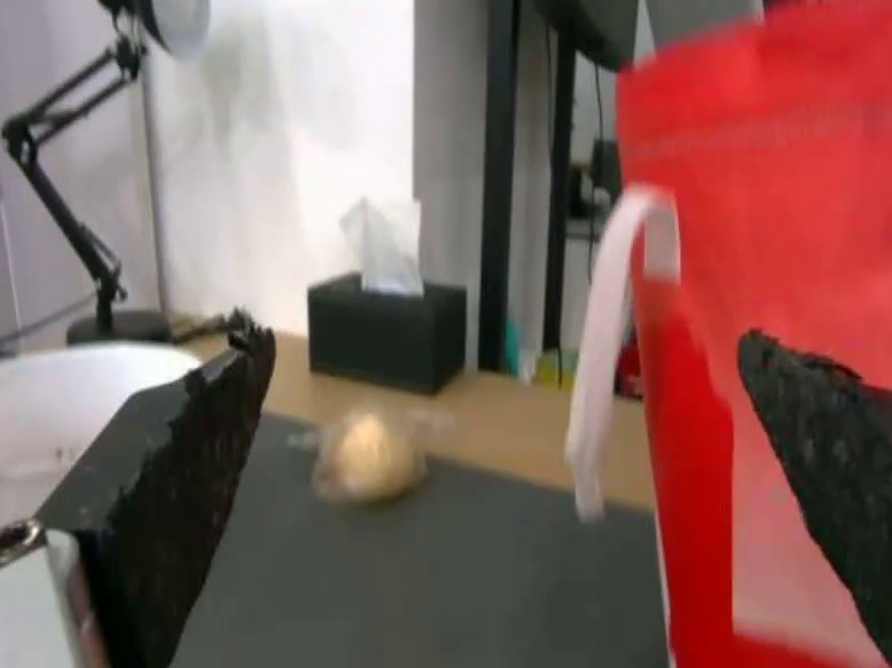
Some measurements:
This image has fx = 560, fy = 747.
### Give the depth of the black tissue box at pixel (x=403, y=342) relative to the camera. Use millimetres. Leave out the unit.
764

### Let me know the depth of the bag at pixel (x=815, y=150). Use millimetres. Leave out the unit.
164

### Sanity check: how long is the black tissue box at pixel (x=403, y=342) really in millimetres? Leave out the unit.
228

